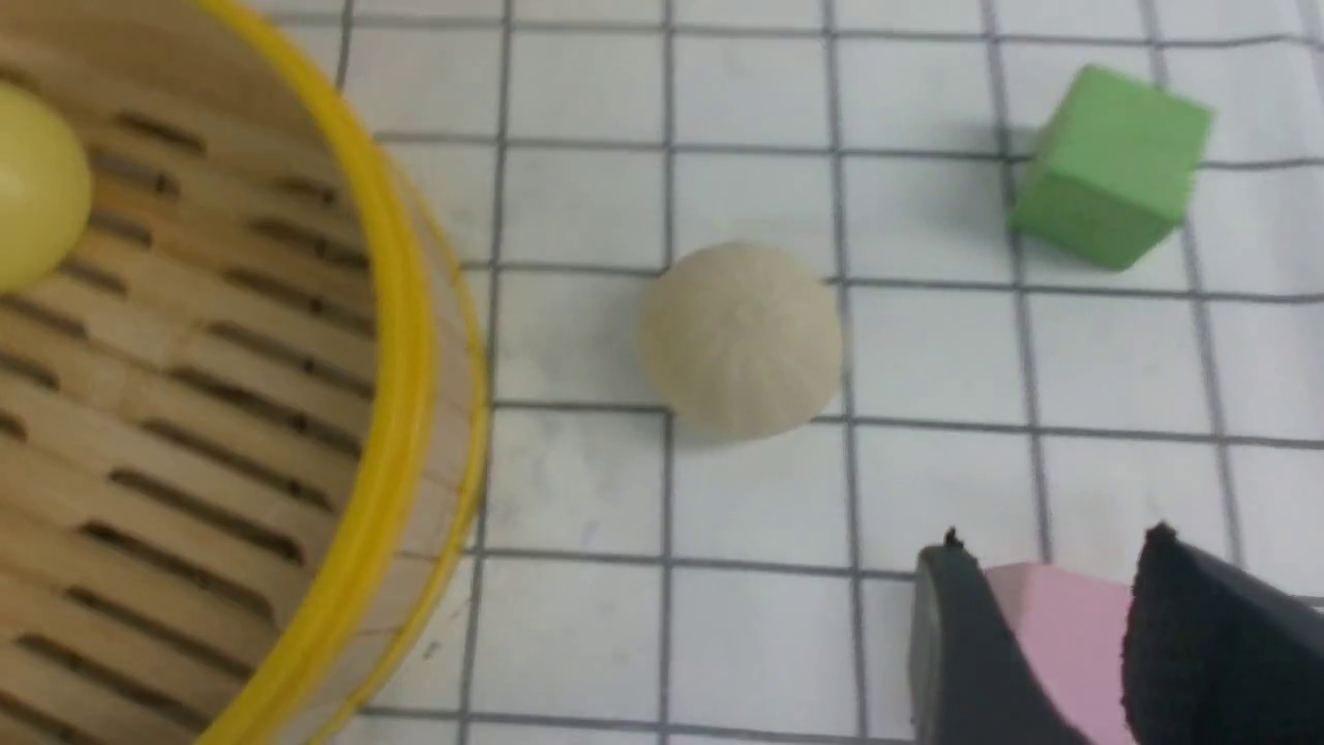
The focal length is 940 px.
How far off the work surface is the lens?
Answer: 0.246 m
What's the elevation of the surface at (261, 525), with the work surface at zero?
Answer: 0.027 m
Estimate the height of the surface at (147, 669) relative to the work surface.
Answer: 0.027 m
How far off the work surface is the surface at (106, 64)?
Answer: 0.039 m
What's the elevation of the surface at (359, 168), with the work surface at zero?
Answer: 0.068 m
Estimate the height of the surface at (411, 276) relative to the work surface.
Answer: 0.066 m
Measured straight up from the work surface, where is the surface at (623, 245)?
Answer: 0.000 m
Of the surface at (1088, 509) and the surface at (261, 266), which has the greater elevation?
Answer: the surface at (261, 266)
